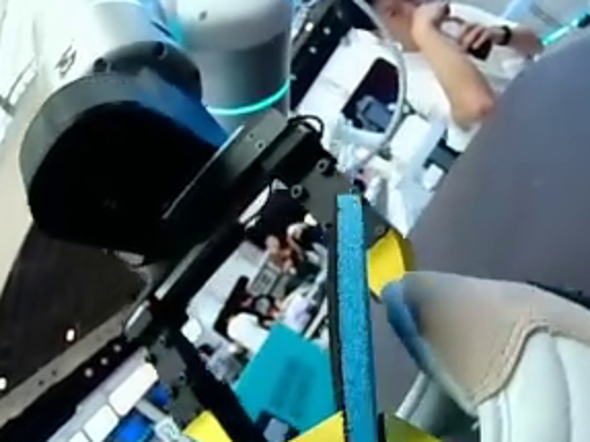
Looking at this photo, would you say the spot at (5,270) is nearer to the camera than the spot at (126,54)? no
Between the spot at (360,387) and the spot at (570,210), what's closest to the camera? spot at (360,387)
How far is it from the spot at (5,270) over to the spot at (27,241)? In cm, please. 57
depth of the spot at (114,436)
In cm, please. 538
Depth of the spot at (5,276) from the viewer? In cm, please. 529
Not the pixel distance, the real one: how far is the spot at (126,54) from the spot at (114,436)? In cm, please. 658
